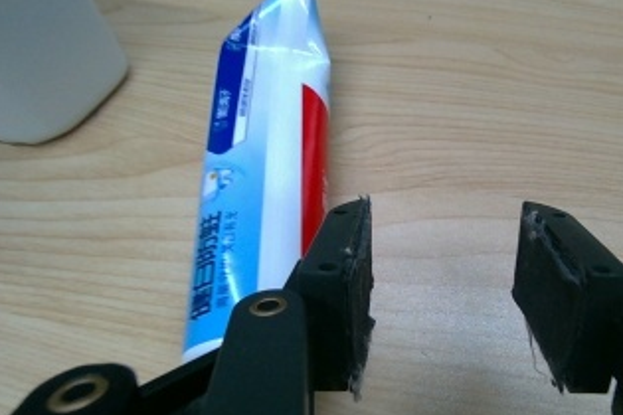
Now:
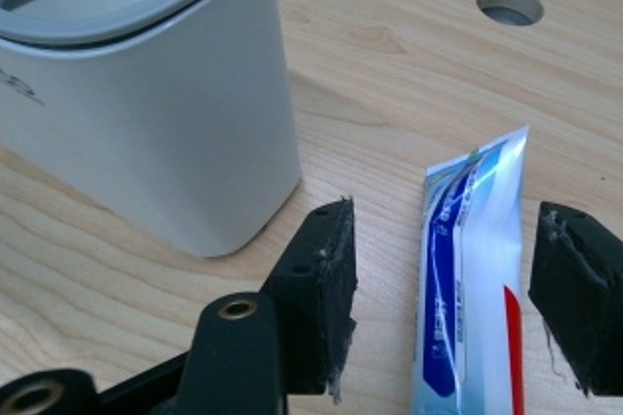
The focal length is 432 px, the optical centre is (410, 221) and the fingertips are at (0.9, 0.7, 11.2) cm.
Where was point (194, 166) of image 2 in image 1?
out of view
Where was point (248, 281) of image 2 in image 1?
[79, 159]
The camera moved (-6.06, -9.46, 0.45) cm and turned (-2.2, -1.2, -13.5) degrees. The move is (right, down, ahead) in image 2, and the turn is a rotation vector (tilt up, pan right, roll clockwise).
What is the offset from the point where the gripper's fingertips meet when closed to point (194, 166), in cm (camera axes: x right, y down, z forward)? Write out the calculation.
Match in image 1: out of view, so can't triangulate
Estimated depth ≈ 13.8 cm
Right of the camera = (x − centre x) × depth / focal length = (194 − 410) × 13.8 / 432 = -6.9 cm
Down from the camera = (y − centre y) × depth / focal length = (166 − 221) × 13.8 / 432 = -1.8 cm
Offset = (right, down, depth) − fingertips = (-6.9, -1.8, 13.8) − (0.9, 0.7, 11.2) = (-7.8, -2.5, 2.6) cm
If I closed now, would that point be between the fingertips? no
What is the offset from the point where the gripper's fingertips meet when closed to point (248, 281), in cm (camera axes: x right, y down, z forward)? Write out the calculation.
Match in image 1: (79, 159)
Lens distortion: small
With the camera's turn undone = (79, 159) rotated by (2.2, 1.2, 13.5) degrees = (115, 69)
Shift in y = 69 − 281 = -212 px
Pixels from centre = 69 − 221 = -152 px
Depth = (focal length × move down − pixels from centre × move ahead) / shift = (432 × (-9.46) − (-152) × 0.45) / (-212) = (-4086.72 − (-68.4)) / (-212) = -4018.32 / (-212) = 19.0 cm
Right of the camera = (x − centre x) × depth / focal length = (248 − 410) × 19.0 / 432 = -7.1 cm
Down from the camera = (y − centre y) × depth / focal length = (281 − 221) × 19.0 / 432 = 2.6 cm
Offset = (right, down, depth) − fingertips = (-7.1, 2.6, 19.0) − (0.9, 0.7, 11.2) = (-8.0, 1.9, 7.8) cm
If I closed now, would that point be between the fingertips? no
